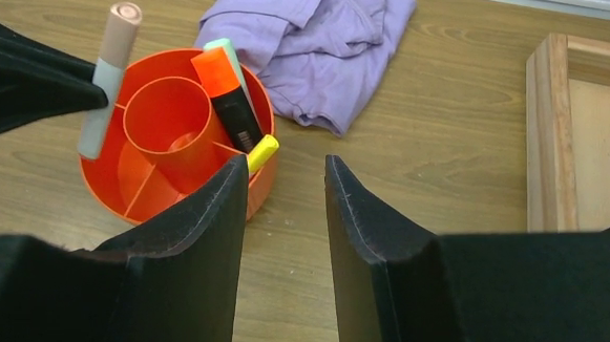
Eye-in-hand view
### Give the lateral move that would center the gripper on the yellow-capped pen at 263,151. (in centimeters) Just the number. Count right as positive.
-2.0

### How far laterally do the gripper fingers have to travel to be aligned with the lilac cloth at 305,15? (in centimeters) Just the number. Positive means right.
1.1

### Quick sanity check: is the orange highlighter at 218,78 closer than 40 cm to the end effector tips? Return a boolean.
True

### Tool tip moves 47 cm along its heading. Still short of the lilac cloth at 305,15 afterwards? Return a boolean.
False

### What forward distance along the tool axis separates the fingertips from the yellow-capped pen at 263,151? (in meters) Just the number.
0.081

